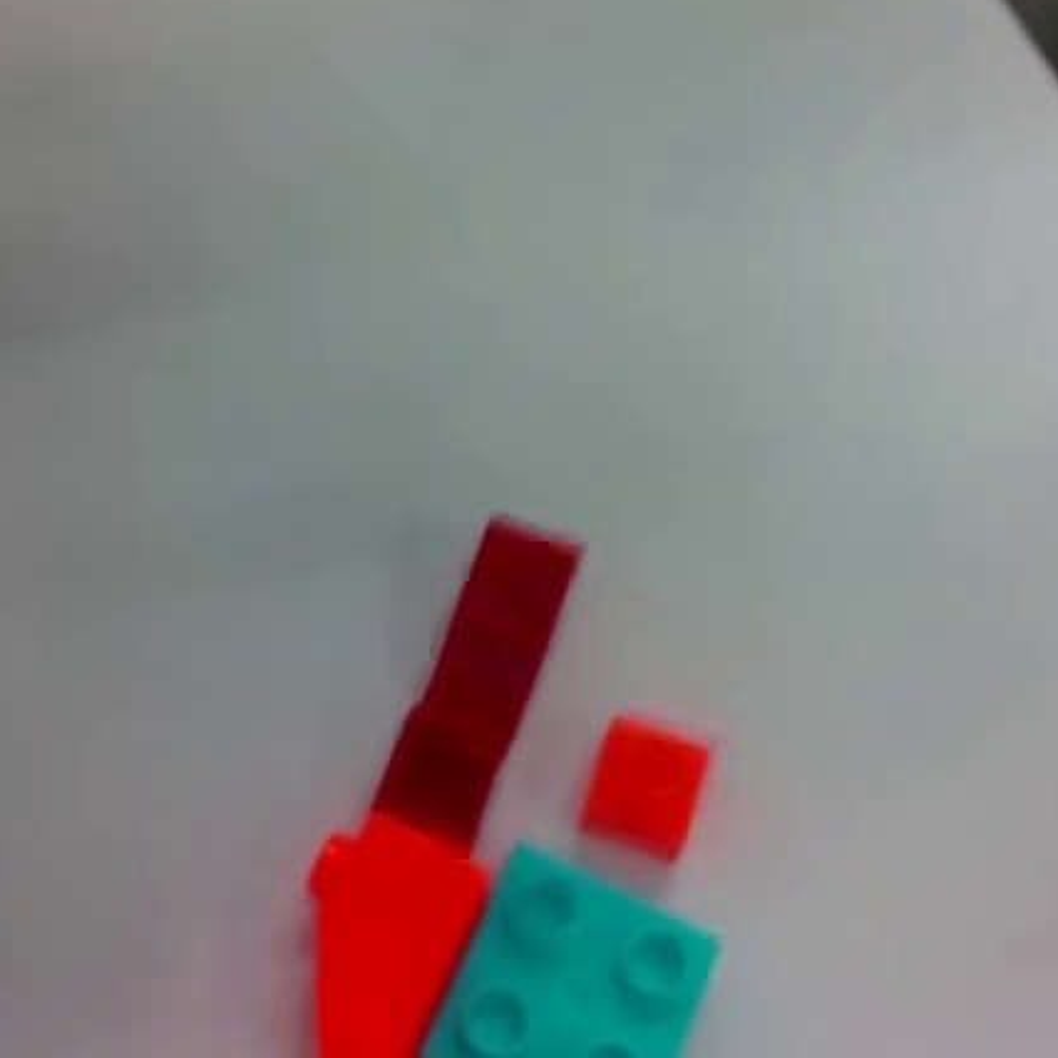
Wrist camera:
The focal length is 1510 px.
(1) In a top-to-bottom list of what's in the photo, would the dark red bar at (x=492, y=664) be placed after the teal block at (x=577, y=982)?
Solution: No
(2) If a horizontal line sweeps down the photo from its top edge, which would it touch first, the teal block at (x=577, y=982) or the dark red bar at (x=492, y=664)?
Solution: The dark red bar
